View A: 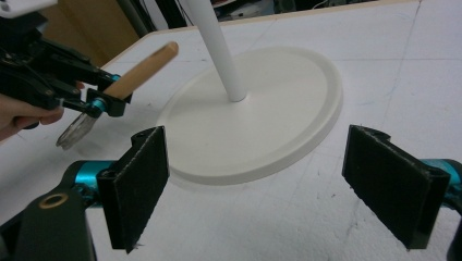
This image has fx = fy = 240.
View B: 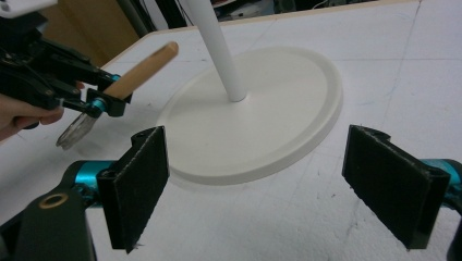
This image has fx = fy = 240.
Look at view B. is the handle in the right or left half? left
